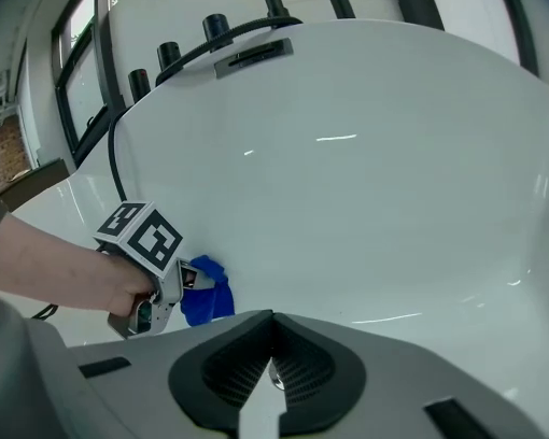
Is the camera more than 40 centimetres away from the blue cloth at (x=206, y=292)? no
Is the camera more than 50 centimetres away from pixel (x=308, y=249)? no
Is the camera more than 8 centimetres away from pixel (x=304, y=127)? yes
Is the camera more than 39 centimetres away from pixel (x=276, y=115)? no
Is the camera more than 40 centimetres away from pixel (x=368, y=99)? no
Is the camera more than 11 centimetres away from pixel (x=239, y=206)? yes
